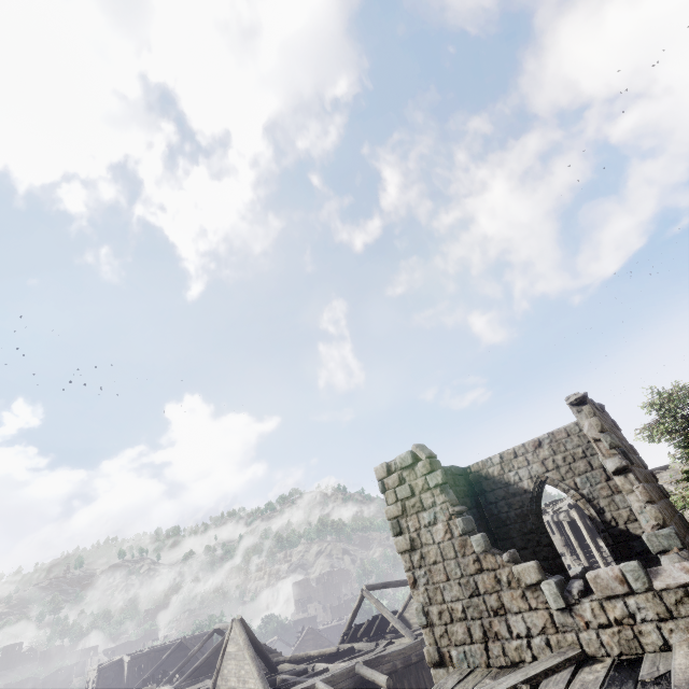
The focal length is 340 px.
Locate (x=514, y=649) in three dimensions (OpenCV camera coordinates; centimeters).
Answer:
(363, 654, 738)

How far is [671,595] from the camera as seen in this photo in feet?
19.8

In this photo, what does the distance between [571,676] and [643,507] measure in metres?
3.72

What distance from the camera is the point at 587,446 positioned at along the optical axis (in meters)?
11.9

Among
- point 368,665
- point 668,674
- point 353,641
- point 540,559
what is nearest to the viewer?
point 668,674

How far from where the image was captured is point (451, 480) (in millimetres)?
13203

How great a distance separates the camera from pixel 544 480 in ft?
41.2

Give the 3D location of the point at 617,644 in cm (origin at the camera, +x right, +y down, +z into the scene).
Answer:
(503, 552, 634)

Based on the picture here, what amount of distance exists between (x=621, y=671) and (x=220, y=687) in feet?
76.6

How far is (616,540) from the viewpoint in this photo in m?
10.8

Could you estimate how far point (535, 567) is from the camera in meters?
7.45

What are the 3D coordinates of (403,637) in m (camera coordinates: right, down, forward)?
(3.76, 18.79, 22.06)

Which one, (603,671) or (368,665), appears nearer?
(603,671)

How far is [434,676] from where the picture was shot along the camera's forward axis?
27.2ft

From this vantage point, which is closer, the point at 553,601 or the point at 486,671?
the point at 553,601

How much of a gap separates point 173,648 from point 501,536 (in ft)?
136

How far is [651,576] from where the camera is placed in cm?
632

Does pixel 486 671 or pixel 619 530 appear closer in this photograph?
pixel 486 671

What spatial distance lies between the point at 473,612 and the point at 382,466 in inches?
161

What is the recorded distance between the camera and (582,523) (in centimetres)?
2094

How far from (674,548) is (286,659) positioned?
26275 millimetres

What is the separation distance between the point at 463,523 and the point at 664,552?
151 inches

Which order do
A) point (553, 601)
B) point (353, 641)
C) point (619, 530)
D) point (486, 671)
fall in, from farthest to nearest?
1. point (353, 641)
2. point (619, 530)
3. point (486, 671)
4. point (553, 601)
